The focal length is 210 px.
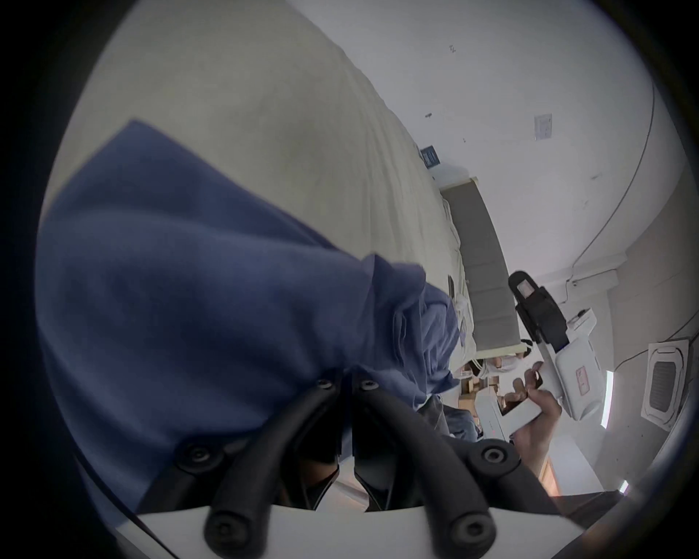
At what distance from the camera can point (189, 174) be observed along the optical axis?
67 millimetres

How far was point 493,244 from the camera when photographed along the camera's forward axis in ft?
3.405

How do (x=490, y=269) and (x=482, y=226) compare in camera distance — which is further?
(x=482, y=226)

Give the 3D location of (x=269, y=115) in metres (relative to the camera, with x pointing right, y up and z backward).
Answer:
(-0.062, 0.127, -0.119)

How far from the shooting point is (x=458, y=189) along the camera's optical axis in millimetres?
1254

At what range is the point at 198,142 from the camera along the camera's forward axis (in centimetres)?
7.4

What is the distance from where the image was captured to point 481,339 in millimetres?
943

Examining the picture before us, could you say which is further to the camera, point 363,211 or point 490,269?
point 490,269

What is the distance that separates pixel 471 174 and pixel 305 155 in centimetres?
162.1

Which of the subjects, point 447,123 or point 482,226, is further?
point 482,226

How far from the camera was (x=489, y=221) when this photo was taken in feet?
3.553

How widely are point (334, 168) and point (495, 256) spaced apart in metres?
1.202

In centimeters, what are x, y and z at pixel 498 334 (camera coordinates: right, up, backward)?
(79.9, -29.2, -90.0)

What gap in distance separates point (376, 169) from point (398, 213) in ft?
0.262

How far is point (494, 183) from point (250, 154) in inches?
73.51

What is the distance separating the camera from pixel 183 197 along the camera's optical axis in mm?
66

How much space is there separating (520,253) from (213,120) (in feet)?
12.014

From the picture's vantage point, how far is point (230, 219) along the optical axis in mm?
85

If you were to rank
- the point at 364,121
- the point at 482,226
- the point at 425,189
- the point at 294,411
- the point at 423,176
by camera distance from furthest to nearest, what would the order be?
1. the point at 482,226
2. the point at 423,176
3. the point at 425,189
4. the point at 364,121
5. the point at 294,411

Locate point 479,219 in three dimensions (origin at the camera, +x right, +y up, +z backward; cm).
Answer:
(83.0, 39.1, -112.2)

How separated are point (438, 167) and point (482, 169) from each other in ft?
1.188

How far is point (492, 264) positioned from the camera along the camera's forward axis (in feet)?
3.329

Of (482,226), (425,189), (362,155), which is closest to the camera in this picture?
(362,155)
